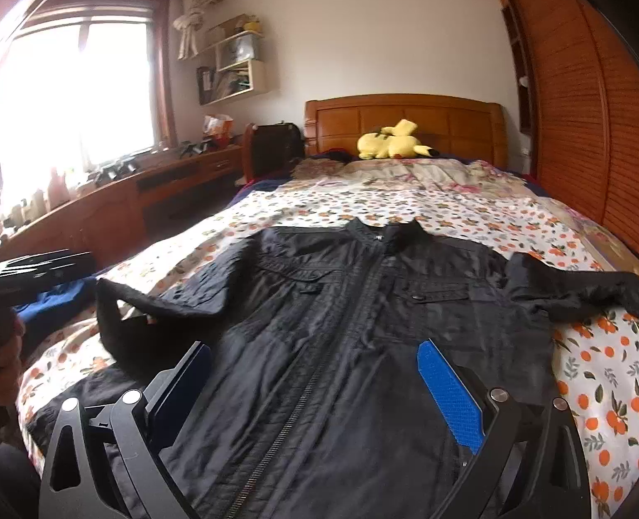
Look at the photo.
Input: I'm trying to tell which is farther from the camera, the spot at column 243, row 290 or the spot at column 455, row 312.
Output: the spot at column 243, row 290
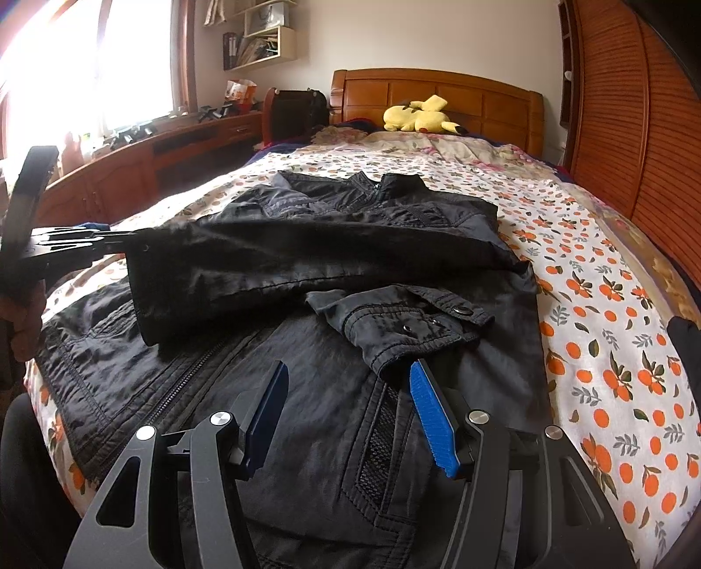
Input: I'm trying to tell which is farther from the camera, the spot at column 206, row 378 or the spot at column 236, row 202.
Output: the spot at column 236, row 202
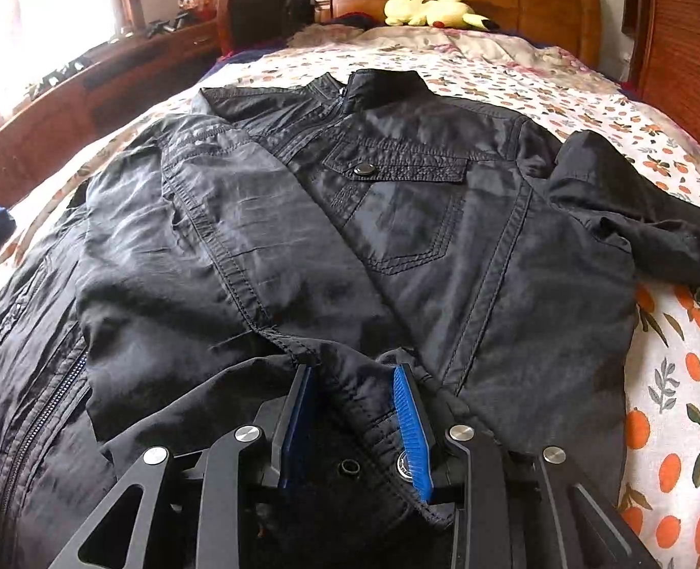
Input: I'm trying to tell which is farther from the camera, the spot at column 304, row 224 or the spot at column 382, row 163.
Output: the spot at column 382, row 163
